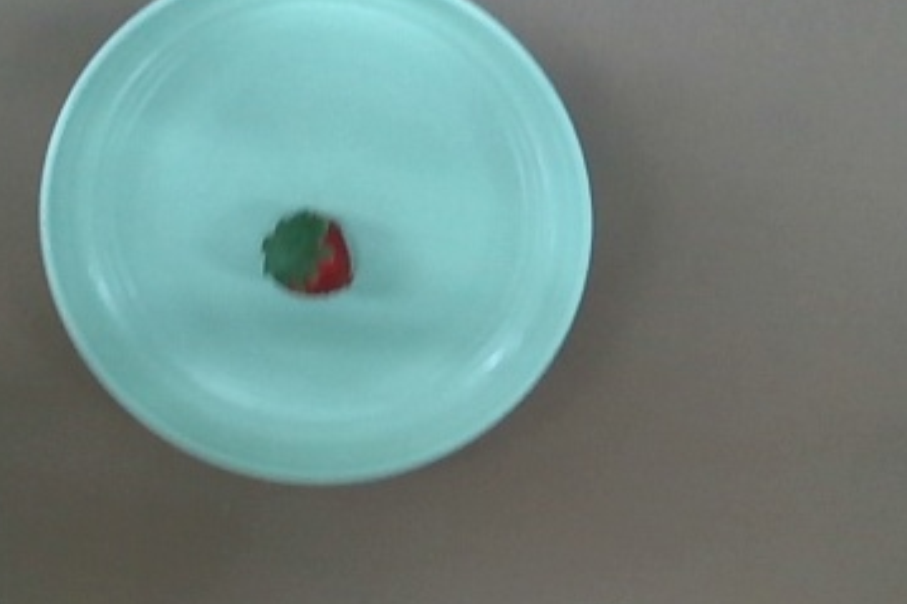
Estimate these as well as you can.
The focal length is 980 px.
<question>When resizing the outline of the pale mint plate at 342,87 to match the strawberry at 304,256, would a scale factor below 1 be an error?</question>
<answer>no</answer>
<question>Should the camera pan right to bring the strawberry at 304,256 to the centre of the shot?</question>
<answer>no</answer>
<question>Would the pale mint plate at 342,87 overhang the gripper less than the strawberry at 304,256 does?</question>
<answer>no</answer>
